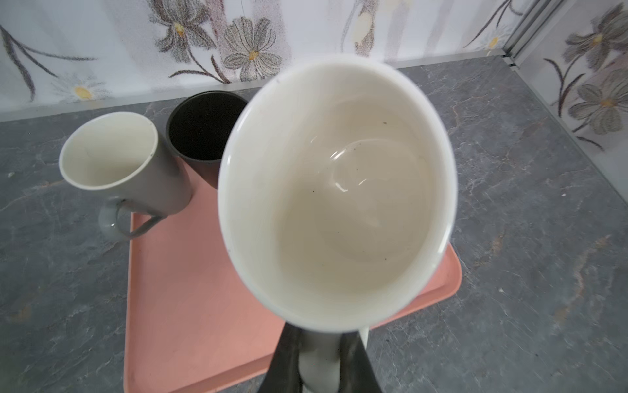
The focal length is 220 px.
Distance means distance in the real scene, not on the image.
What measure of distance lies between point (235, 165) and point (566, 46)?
27.49 inches

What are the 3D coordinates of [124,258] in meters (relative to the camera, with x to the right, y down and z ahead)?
(-0.237, 0.073, 0.264)

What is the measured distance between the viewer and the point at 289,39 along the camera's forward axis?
388 mm

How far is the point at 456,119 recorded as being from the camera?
0.396 m

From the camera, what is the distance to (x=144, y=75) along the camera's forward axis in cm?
37.0

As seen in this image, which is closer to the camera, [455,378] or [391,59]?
[455,378]

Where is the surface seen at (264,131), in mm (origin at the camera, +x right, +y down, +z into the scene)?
(-22, -22, 83)

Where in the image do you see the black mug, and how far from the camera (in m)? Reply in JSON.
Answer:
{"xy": [203, 129], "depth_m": 0.255}

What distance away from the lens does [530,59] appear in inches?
19.93

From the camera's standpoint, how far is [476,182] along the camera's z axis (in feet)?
1.133

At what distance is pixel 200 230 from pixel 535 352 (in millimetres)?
427

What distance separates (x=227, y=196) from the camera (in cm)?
7.5

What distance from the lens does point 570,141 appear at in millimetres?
397

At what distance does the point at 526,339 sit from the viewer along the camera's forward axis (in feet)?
0.856

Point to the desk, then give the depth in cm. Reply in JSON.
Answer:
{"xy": [510, 204], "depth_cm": 33.4}

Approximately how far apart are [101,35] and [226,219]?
1.425ft

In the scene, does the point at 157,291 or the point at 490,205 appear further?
the point at 490,205

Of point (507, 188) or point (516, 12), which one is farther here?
point (516, 12)

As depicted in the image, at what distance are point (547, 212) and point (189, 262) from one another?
512 mm
